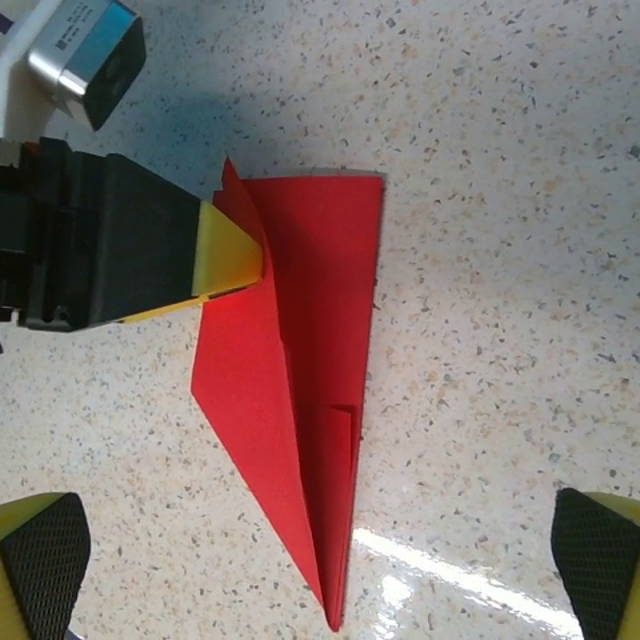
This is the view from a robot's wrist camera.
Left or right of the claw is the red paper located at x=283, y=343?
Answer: left
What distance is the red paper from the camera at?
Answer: 22.8 centimeters
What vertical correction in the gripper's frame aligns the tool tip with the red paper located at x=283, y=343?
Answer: 3.6 centimeters down
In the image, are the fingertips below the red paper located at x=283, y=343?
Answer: yes
